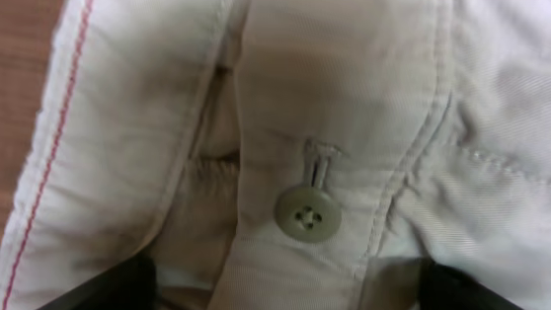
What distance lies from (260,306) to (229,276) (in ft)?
0.037

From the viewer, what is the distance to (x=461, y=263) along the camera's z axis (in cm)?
8.2

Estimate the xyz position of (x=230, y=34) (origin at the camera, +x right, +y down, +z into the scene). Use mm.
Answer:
(-11, -31, 84)

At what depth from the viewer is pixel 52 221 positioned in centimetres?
9.7

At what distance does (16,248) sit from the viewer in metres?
0.100

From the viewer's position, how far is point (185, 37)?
85 millimetres

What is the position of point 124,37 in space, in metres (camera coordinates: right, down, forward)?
(-0.040, -0.031, 0.087)

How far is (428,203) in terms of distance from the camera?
8.1 centimetres

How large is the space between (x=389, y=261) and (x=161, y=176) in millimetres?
66

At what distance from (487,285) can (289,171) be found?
62 mm

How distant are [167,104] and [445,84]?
0.236 ft

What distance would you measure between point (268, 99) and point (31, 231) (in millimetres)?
83

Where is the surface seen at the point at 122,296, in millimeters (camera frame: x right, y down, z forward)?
(-38, 35, 80)

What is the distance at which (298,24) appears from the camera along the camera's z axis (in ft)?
0.262

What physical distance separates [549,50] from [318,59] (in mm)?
58

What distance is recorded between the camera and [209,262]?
0.088 m

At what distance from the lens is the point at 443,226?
0.265ft

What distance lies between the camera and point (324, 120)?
8.0 centimetres
